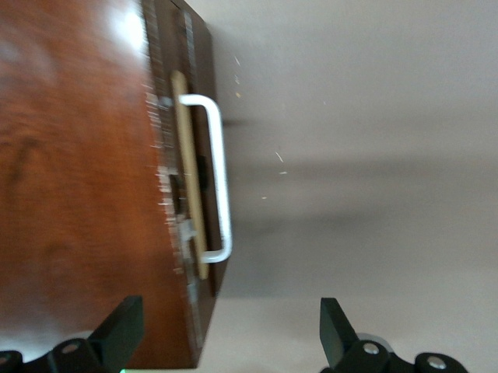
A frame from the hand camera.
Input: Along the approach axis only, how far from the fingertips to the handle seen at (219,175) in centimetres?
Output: around 11.8 cm
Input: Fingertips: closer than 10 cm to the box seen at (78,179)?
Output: no
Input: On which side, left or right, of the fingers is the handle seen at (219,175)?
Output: left
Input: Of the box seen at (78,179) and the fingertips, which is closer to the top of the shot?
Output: the box seen at (78,179)
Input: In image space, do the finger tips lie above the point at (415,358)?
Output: yes
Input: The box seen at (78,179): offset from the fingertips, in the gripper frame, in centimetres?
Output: left by 12.6 cm, up by 6.4 cm, forward by 7.7 cm
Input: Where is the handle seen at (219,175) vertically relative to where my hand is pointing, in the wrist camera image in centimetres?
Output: up by 6.6 cm
